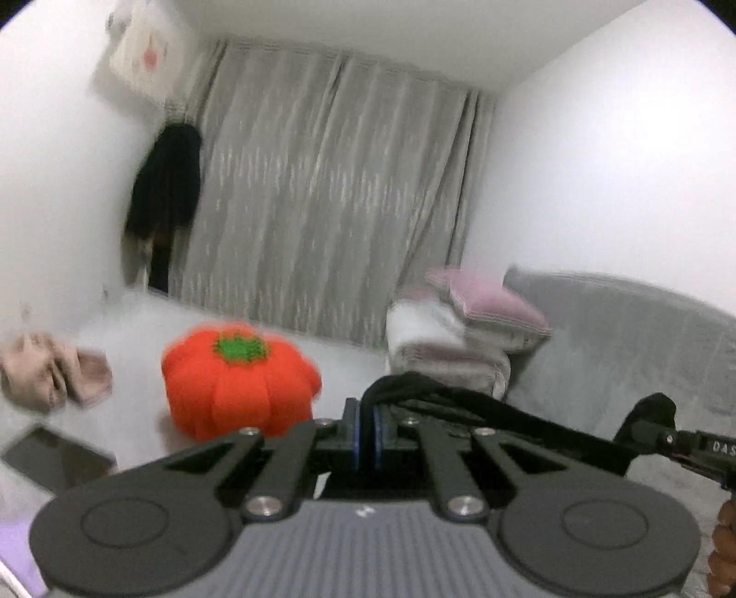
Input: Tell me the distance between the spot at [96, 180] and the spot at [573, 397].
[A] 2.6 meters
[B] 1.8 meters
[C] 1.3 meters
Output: A
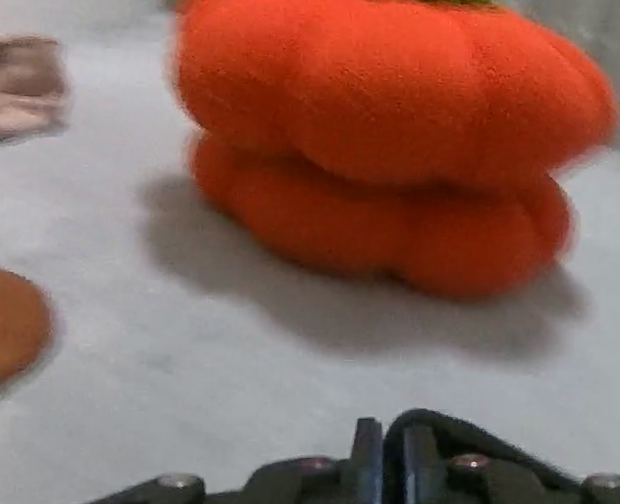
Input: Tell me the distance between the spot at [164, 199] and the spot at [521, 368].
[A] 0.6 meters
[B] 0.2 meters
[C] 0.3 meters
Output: C
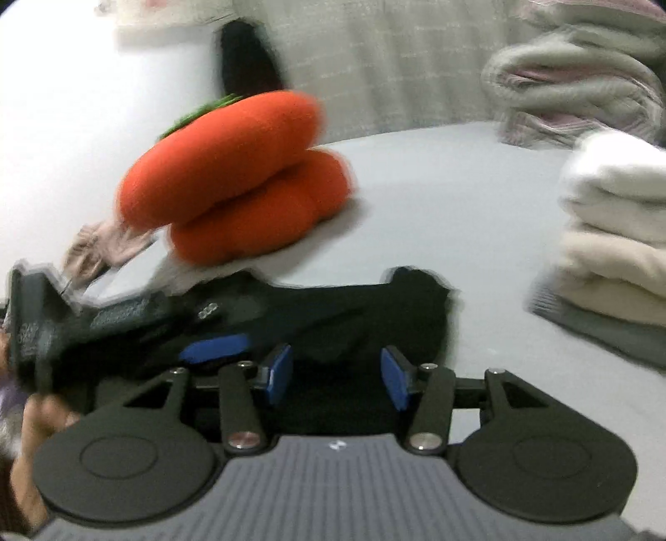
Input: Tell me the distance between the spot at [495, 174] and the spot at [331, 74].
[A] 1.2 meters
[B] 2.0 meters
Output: B
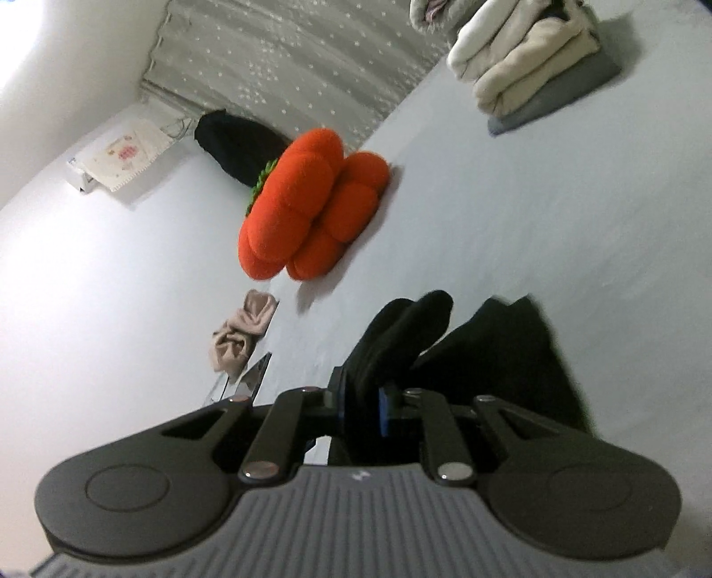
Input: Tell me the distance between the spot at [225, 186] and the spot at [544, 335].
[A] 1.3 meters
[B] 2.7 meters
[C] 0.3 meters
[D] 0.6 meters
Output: B
